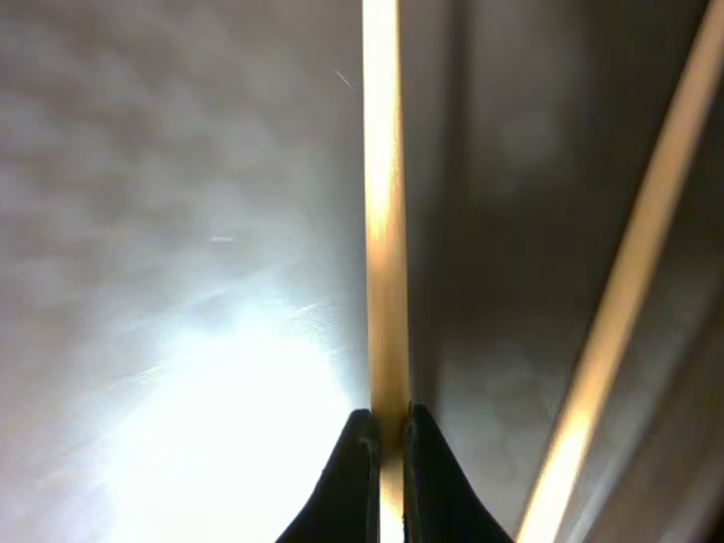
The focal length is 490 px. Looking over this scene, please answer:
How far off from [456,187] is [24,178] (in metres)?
0.110

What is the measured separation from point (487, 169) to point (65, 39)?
10.9cm

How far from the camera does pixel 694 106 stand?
111mm

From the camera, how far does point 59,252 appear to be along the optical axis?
13.3 cm

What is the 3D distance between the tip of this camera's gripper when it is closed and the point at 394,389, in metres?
0.031

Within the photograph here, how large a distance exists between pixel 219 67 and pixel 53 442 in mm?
112

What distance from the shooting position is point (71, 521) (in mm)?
144

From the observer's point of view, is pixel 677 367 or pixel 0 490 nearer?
pixel 677 367

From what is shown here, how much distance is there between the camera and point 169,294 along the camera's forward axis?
0.431ft

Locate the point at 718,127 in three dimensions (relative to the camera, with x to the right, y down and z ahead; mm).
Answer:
(86, -35, 111)

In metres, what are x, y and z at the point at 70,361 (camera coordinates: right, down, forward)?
(-0.078, 0.024, 0.137)

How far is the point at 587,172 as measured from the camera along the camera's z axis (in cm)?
11.5

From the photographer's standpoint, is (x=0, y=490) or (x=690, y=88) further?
(x=0, y=490)

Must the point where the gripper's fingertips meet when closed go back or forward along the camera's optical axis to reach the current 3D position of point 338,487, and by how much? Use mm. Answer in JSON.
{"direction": "back", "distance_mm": 27}

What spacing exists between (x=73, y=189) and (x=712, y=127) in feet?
0.524

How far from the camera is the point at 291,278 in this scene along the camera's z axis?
12.7 centimetres

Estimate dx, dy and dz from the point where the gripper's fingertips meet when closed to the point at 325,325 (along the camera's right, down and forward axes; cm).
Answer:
(-1.6, -2.0, 3.3)

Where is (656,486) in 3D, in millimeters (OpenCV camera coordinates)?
(78, 57, 123)

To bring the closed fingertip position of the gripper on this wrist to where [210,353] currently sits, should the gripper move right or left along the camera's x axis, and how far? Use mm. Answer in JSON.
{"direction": "left", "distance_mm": 46}

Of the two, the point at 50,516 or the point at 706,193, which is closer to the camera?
the point at 706,193

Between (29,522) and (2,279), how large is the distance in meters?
0.070

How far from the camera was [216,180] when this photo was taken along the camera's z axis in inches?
4.95

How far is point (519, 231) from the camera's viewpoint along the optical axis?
0.391 ft

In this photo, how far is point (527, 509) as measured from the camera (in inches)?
5.07

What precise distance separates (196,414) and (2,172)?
3.15 inches
